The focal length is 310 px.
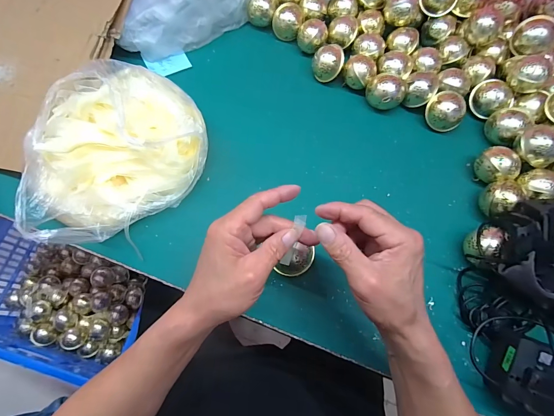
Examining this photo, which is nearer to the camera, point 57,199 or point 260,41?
point 57,199

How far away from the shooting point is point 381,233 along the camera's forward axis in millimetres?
291

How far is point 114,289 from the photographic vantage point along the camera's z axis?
36.00 inches

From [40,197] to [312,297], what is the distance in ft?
1.222

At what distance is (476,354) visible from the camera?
0.435 m

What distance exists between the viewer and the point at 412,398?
0.328 m

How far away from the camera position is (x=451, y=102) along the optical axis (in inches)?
20.76

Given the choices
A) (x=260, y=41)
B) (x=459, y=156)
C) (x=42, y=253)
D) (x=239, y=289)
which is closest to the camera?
(x=239, y=289)

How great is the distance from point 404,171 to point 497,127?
17.7 centimetres

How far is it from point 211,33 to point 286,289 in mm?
517

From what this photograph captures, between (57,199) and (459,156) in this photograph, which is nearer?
(57,199)

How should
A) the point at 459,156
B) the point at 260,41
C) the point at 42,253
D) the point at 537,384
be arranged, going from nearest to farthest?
the point at 537,384 < the point at 459,156 < the point at 260,41 < the point at 42,253

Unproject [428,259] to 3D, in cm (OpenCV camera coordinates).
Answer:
(21.8, 7.4, 47.5)

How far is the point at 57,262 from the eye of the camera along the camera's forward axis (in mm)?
966

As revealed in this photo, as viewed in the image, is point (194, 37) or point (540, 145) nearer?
point (540, 145)

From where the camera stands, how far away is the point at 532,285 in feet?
1.214

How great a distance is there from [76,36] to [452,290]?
75.9 centimetres

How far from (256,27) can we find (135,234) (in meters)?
0.486

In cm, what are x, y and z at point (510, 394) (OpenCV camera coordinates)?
(25.8, 20.7, 37.6)

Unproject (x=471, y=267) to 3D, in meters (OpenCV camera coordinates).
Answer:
(0.272, 0.083, 0.465)

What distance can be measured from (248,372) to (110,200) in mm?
325

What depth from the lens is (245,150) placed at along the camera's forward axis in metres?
0.526

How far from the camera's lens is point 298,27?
1.964 ft
